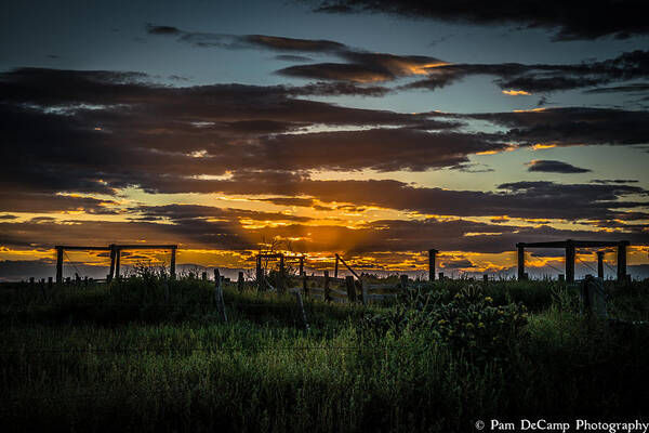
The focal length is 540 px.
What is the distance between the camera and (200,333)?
1381cm

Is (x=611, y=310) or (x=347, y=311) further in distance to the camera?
(x=347, y=311)

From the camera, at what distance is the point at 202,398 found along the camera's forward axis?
7.31 meters

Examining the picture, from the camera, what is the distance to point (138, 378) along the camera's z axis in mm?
8523

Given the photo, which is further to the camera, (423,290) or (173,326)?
(423,290)

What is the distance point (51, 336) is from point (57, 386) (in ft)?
19.3

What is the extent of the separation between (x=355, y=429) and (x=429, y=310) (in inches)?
235

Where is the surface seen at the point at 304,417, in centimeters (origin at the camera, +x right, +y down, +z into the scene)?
(-24, 243, 656)

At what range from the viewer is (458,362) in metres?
9.08

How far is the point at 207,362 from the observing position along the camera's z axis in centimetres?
927

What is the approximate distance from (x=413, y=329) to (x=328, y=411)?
3902mm

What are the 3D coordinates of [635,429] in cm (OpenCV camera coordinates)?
(398, 272, 695)

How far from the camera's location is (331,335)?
48.9ft

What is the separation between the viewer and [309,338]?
41.8ft

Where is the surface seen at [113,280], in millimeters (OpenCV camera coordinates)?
(-8425, 2564, 21594)

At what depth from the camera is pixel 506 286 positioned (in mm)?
22578

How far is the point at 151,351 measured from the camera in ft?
35.8

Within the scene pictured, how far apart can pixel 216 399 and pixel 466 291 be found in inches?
236

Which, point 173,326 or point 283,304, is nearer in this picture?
point 173,326

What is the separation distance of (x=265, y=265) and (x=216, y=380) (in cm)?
2119

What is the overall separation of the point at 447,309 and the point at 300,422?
499cm

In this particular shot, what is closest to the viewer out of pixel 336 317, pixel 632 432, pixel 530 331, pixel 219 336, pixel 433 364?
pixel 632 432

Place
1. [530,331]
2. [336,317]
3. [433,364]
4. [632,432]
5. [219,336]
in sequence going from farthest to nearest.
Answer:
1. [336,317]
2. [219,336]
3. [530,331]
4. [433,364]
5. [632,432]
